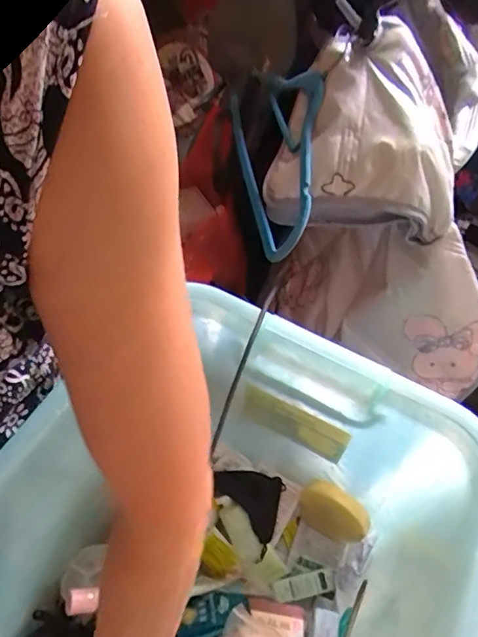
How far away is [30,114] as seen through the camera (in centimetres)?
17.1

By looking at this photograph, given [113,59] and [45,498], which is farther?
[45,498]

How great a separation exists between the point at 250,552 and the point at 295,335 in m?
0.309

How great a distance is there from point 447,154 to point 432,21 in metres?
0.275

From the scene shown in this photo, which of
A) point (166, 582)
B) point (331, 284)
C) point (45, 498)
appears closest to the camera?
point (166, 582)

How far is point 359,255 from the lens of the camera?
74.2cm

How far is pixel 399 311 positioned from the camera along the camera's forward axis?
64.0 cm

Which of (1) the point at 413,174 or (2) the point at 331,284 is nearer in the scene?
(1) the point at 413,174

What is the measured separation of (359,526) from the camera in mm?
600

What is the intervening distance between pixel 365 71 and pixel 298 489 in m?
0.498

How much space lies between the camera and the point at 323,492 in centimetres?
61.7

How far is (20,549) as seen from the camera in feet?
1.670

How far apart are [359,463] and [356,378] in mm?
146

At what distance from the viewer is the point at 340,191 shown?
20.54 inches

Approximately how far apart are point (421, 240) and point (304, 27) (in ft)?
1.189

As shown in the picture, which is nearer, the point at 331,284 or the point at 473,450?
the point at 473,450

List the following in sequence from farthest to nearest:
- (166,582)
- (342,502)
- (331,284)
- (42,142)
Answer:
(331,284), (342,502), (166,582), (42,142)

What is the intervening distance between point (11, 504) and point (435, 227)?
1.763 ft

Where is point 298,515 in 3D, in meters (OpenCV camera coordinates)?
(0.079, 0.262, 0.668)

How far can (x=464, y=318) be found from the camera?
0.622 metres

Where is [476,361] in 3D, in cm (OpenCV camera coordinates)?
(30.9, 5.7, 65.5)

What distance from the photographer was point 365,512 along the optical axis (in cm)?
59.9

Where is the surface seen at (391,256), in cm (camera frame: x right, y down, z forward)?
(18.5, -7.5, 61.3)
